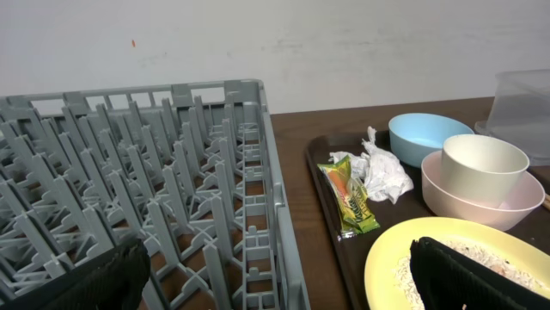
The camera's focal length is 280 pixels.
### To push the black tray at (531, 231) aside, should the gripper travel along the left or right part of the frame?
right

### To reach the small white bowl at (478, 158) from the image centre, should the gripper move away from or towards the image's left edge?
away from

